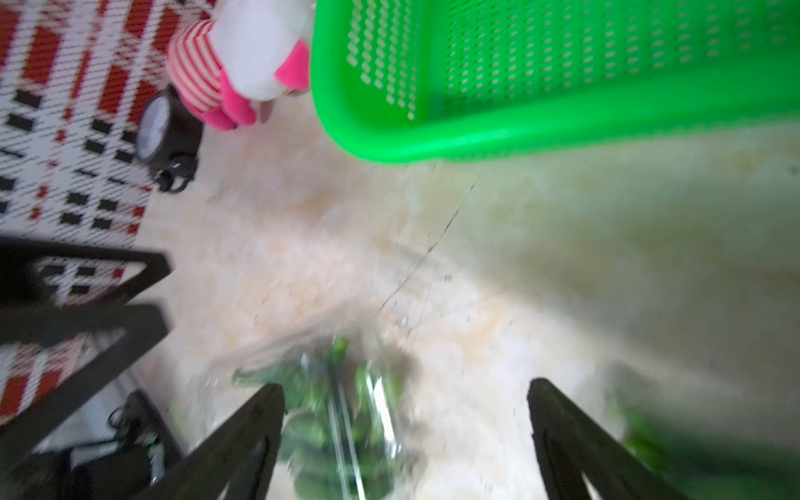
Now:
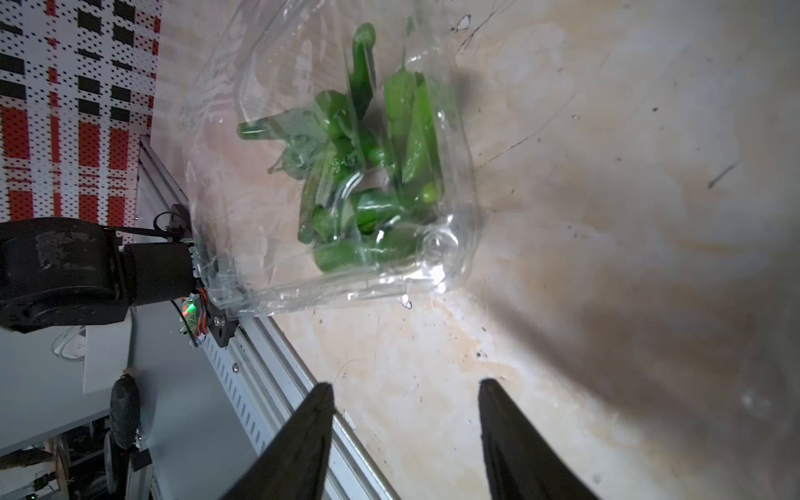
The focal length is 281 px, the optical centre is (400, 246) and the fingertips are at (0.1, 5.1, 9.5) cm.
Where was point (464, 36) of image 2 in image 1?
[404, 330]
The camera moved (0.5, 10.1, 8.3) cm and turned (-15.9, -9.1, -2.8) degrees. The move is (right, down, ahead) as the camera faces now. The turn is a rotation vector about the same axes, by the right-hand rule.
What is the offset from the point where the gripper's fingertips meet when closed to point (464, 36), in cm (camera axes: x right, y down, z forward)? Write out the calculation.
Match in image 1: (404, 330)
Lens distortion: small, but non-square pixels can throw off triangulation
Depth ≈ 14.4 cm
Right of the camera ≈ 3.3 cm
Down from the camera ≈ -10.1 cm
From the fingertips = (right, down, depth) - fingertips = (3.3, -10.1, 14.4) - (0.1, 5.1, 9.5) = (3.2, -15.2, 4.9) cm
Between the fingers? no
